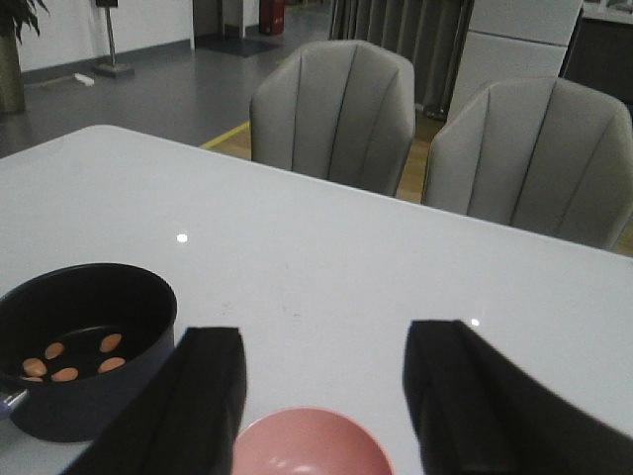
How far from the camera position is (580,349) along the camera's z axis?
0.59 m

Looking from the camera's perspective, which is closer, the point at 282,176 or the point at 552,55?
the point at 282,176

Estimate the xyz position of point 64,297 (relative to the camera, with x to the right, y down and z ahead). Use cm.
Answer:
(-27.4, 7.5, 52.3)

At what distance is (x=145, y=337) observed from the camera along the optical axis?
54.5 centimetres

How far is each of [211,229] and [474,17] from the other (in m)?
1.81

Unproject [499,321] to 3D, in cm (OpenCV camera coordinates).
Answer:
(23.1, 12.1, 62.8)

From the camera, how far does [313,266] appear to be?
0.70 m

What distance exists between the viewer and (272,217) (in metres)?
0.81

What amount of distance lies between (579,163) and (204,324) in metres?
0.87

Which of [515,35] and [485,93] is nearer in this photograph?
[485,93]

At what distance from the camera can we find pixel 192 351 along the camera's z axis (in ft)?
0.32

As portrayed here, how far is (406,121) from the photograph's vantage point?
43.95 inches

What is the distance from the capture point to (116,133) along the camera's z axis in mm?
1080

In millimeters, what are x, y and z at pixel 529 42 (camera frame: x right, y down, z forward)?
(877, -776, 2051)

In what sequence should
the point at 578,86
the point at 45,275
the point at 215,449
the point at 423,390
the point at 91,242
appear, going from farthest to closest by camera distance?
the point at 578,86
the point at 91,242
the point at 45,275
the point at 423,390
the point at 215,449

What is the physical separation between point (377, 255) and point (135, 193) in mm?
446

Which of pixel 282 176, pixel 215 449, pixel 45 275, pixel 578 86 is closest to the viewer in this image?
pixel 215 449

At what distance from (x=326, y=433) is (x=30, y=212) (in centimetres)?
63.7

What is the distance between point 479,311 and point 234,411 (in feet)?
1.97

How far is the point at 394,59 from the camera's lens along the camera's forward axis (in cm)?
117.7

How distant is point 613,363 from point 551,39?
5.967 ft

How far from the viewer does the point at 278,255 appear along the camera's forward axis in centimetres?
72.1

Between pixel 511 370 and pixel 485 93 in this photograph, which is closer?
pixel 511 370
